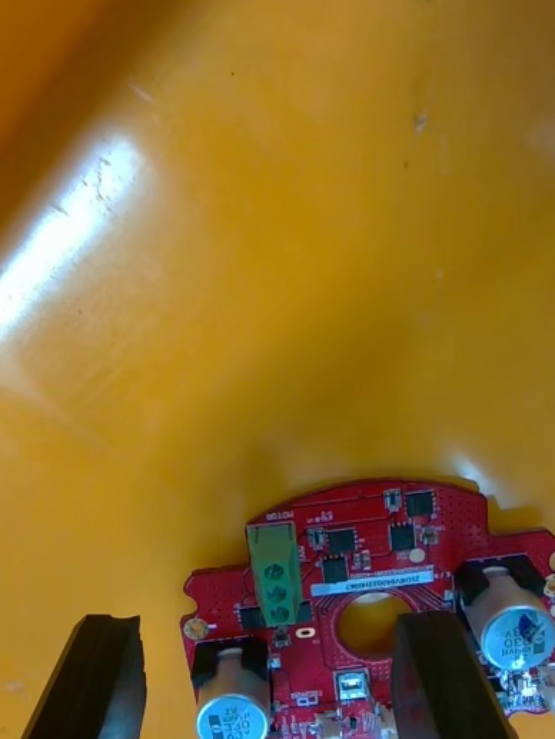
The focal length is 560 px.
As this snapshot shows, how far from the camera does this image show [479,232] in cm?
10.4

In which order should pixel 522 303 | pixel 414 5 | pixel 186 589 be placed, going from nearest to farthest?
pixel 414 5 < pixel 522 303 < pixel 186 589

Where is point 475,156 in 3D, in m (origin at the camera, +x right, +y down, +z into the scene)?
(0.035, -0.038, 0.099)

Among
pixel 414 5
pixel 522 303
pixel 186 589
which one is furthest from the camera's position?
pixel 186 589

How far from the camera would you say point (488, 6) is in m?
0.089

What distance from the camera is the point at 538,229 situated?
10.4 centimetres

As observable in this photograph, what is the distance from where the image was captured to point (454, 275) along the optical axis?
4.21 inches

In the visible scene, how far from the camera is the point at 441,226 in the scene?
0.103 meters

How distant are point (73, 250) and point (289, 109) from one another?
0.046 metres

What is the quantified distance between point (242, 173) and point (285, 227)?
1.2 cm

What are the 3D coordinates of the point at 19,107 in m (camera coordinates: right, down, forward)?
(-0.043, -0.044, 0.093)

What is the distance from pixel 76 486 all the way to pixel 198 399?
0.115ft

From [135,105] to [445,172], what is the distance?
55 millimetres

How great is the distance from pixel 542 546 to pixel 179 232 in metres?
0.105

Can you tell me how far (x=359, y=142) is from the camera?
9.7 centimetres

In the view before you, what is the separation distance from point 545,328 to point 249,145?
67 millimetres

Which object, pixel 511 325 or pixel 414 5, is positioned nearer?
pixel 414 5

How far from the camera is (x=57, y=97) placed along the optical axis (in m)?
0.093

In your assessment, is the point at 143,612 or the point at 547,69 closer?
the point at 547,69

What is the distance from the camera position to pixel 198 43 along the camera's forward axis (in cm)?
9.0

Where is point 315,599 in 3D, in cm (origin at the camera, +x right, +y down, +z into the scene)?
(0.9, 5.3, 12.9)

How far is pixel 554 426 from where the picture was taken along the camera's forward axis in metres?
0.120

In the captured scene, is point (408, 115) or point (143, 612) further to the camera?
point (143, 612)
